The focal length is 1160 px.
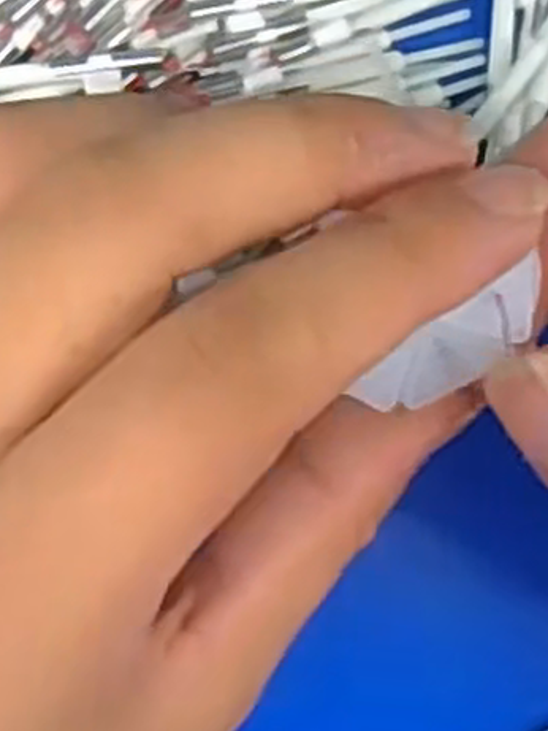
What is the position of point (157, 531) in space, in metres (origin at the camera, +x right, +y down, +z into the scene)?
(-0.014, 0.019, 0.139)

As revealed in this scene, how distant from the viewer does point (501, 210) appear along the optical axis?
0.152 m

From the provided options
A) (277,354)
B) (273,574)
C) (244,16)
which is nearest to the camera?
(277,354)

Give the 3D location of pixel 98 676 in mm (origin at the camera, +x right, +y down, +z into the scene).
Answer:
(-21, 37, 146)

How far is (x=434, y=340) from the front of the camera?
0.182m

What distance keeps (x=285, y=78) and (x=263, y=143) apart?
9.8 cm

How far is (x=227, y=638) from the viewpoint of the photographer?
0.180 meters

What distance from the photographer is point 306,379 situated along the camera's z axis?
0.139 m

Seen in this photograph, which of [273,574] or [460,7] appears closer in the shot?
[273,574]

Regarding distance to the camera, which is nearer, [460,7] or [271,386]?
[271,386]

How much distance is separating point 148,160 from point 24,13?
4.19 inches

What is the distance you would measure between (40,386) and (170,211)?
2.7cm

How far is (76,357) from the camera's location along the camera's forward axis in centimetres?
14.4

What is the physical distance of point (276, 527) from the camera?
183mm

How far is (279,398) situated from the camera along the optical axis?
0.138m

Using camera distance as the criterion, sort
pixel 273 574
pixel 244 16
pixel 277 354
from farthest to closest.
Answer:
pixel 244 16, pixel 273 574, pixel 277 354

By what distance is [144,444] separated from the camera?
137 mm

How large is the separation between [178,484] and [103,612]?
0.018 metres

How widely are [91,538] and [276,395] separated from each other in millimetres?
27

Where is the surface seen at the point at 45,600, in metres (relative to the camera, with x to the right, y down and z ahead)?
(-0.027, 0.027, 0.139)

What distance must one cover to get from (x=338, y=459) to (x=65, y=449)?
5.5cm

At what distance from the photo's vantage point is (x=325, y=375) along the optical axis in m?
0.141
